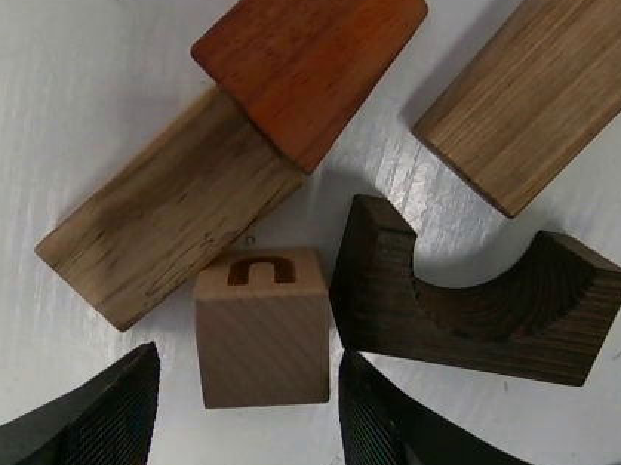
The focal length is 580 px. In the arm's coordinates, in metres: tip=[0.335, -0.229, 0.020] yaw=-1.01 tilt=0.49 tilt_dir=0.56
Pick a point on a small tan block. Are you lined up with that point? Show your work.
Small tan block: pixel (263, 307)
Where the gripper would land: (246, 358)
Offset right in the picture ~ 0.005 m
Offset up in the picture ~ 0.022 m
Picture right, in the arm's axes = (cos(yaw), sin(yaw)) = (cos(-1.01), sin(-1.01)) = (0.532, -0.847)
Picture up, in the arm's axes = (-sin(yaw), cos(yaw)) = (0.847, 0.532)
Move = offset right * picture right + offset up * picture up = 0.005 * (0.532, -0.847) + 0.022 * (0.847, 0.532) = (0.021, 0.007) m
Target = tip + move = (0.335, -0.229) + (0.021, 0.007) = (0.356, -0.222) m
Length of the move = sqrt(0.021**2 + 0.007**2) = 0.022 m
Lined up (within 0.02 m)? 0.022 >= 0.02, so no
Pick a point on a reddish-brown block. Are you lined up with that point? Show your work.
Reddish-brown block: pixel (303, 49)
Where the gripper would land: (246, 358)
Offset right in the picture ~ 0.012 m
Offset up in the picture ~ 0.074 m
Picture right, in the arm's axes = (cos(yaw), sin(yaw)) = (cos(-1.01), sin(-1.01)) = (0.532, -0.847)
Picture up, in the arm's axes = (-sin(yaw), cos(yaw)) = (0.847, 0.532)
Move = offset right * picture right + offset up * picture up = 0.012 * (0.532, -0.847) + 0.074 * (0.847, 0.532) = (0.069, 0.029) m
Target = tip + move = (0.335, -0.229) + (0.069, 0.029) = (0.404, -0.200) m
Length of the move = sqrt(0.069**2 + 0.029**2) = 0.075 m
Lined up (within 0.02 m)? 0.075 >= 0.02, so no
